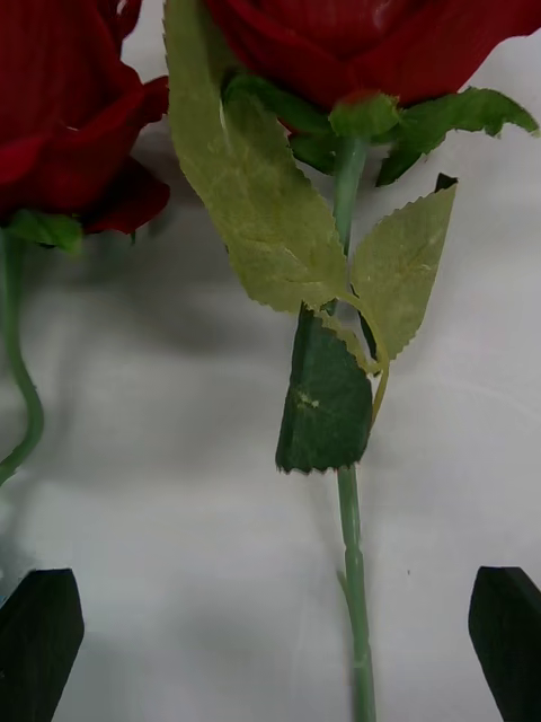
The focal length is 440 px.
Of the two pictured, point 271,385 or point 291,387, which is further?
point 271,385

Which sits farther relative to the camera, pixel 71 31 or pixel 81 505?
pixel 81 505

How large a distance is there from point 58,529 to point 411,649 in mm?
125

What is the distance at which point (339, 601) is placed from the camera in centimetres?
14.5

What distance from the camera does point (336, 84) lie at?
0.09m

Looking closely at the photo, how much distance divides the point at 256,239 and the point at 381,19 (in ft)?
0.16

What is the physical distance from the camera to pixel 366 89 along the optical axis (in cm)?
9.3

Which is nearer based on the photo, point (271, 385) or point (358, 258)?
point (358, 258)

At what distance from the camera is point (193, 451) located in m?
0.15

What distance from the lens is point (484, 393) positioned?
14.1 centimetres

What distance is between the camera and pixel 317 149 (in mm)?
133

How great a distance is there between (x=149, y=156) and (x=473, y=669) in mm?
200

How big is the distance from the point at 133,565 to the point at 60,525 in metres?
0.03

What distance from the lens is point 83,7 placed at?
8.5 cm

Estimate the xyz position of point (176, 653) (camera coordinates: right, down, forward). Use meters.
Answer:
(-0.030, 0.099, 0.148)

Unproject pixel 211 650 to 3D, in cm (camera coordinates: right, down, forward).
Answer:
(-1.8, 9.7, 14.8)

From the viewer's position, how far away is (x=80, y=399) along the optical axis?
15.0 centimetres

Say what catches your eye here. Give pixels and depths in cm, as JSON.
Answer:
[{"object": "rose stem", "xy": [356, 588], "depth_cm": 14.1}]
